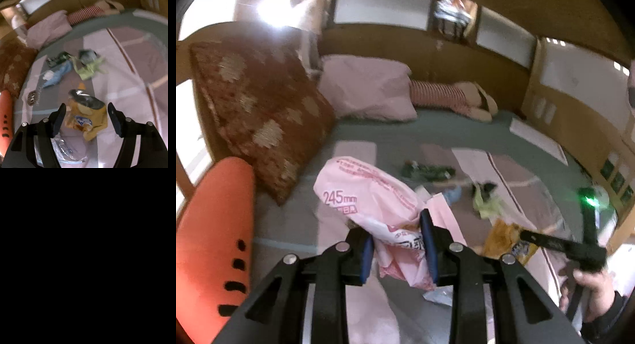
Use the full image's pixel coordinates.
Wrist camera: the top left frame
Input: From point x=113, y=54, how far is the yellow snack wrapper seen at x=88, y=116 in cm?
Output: 22.9 centimeters.
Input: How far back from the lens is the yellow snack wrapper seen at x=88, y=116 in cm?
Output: 12.6 centimeters.
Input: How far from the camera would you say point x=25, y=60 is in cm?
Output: 45.9 centimeters.
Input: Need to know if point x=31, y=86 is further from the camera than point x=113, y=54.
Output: Yes.
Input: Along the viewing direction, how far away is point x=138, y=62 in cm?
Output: 20.2 centimeters.
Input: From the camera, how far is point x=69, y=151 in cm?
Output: 15.2 centimeters.
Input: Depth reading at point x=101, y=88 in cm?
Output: 21.2 centimeters.
